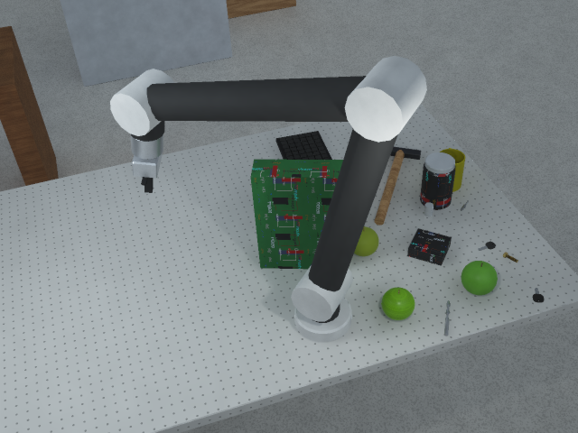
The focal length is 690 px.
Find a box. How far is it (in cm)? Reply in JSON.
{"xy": [429, 246], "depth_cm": 162.3}
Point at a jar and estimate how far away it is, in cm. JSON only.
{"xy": [438, 180], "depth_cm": 169.4}
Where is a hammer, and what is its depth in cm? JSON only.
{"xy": [393, 179], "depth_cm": 182.6}
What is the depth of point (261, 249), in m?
1.593
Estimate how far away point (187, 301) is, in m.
1.567
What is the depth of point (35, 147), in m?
2.571
